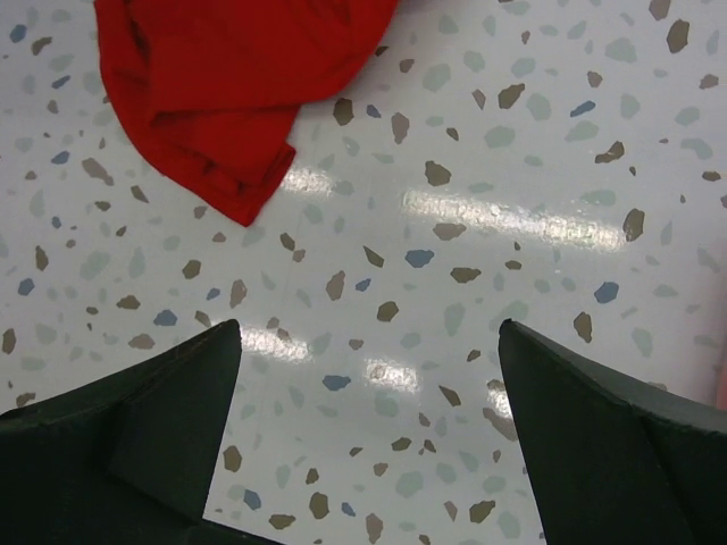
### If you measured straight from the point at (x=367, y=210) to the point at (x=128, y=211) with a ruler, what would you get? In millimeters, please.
They're about 179 millimeters apart.

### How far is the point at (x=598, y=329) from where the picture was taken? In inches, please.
It's roughly 11.1 inches from the lens.

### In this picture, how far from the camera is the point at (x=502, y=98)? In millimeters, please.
The depth is 289 millimeters.

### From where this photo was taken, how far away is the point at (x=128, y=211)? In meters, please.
The point at (x=128, y=211) sits about 0.329 meters away.

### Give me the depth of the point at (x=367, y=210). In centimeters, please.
I'd say 30.3 centimeters.

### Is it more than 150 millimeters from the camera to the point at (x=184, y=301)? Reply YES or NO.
YES

